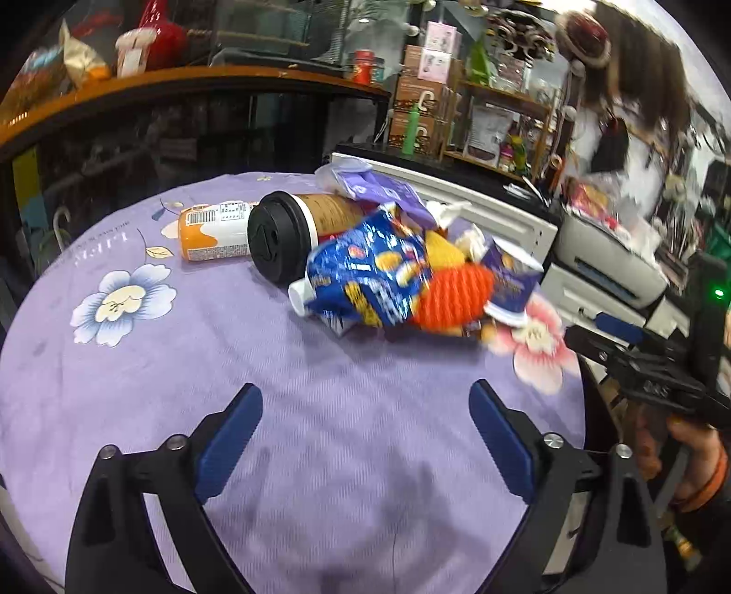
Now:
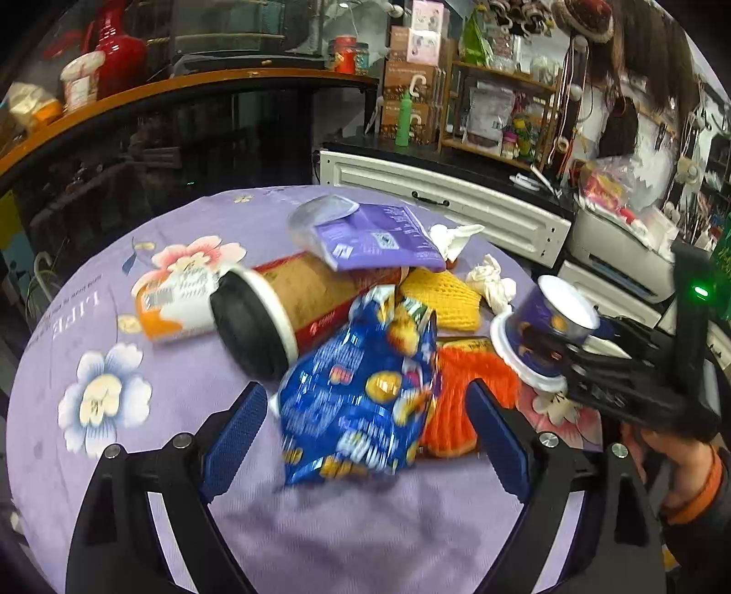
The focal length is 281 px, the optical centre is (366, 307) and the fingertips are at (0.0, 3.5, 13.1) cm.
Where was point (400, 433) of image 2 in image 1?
[404, 292]
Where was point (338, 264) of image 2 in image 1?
[356, 195]
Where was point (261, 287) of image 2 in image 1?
[298, 200]
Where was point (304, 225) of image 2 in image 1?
[331, 170]
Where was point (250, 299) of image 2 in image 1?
[290, 205]
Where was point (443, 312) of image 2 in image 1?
[434, 257]
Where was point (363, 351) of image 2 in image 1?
[373, 237]
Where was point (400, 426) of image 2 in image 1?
[403, 287]
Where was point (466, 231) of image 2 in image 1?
[456, 207]
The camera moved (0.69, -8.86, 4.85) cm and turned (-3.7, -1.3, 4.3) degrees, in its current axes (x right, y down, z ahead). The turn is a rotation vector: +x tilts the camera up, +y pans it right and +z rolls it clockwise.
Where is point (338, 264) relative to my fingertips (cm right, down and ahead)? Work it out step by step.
Same point in image 1: (356, 195)
Lens distortion: too large to triangulate
Depth ≈ 18.8 cm
Right of the camera = (x - centre x) · depth / focal length = (338 - 366) · 18.8 / 281 = -1.9 cm
Down from the camera = (y - centre y) · depth / focal length = (264 - 307) · 18.8 / 281 = -2.9 cm
From the fingertips = (right, down, depth) - fingertips = (-1.9, -2.9, 18.8) - (0.0, 3.5, 13.1) = (-1.9, -6.4, 5.7) cm
Between the fingers? no
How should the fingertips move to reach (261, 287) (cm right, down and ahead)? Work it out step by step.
Same point in image 1: (298, 200)
Lens distortion: too large to triangulate
Depth ≈ 17.2 cm
Right of the camera ≈ -6.8 cm
Down from the camera ≈ -1.3 cm
From the fingertips = (right, down, depth) - fingertips = (-6.8, -1.3, 17.2) - (0.0, 3.5, 13.1) = (-6.8, -4.8, 4.1) cm
Between the fingers? no
